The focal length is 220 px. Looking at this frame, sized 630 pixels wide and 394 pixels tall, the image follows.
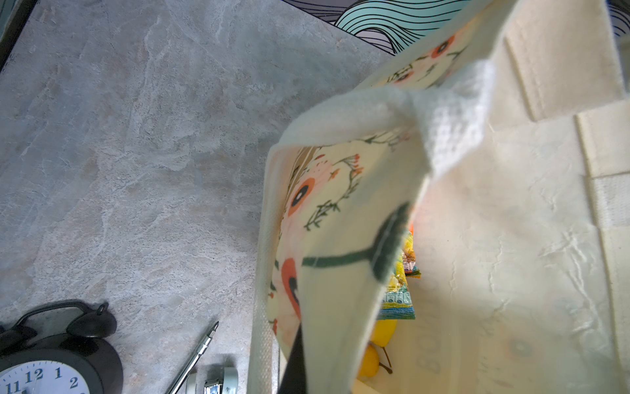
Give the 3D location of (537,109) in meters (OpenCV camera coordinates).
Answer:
(0.184, -0.070, 0.178)

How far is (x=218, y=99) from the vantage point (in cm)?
33.1

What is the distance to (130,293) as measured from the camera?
246 millimetres

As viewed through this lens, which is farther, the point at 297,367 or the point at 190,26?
the point at 190,26

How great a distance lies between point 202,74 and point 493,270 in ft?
1.484

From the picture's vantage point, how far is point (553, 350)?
0.207 meters

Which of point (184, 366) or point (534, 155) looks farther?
point (184, 366)

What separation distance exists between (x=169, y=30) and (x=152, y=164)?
0.652ft

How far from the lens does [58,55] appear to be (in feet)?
0.881

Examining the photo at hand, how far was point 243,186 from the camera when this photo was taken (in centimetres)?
31.7

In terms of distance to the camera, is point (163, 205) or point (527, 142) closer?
point (527, 142)

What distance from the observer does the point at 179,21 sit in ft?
1.097

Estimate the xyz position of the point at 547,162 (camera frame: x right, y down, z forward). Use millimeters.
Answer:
(226, -35, 209)

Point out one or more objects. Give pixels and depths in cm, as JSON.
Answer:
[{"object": "yellow pear", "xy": [370, 358], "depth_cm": 27.1}]

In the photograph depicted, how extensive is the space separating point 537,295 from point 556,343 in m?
0.041

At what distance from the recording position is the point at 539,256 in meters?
0.228

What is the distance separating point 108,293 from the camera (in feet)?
0.784

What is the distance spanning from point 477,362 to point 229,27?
547 mm
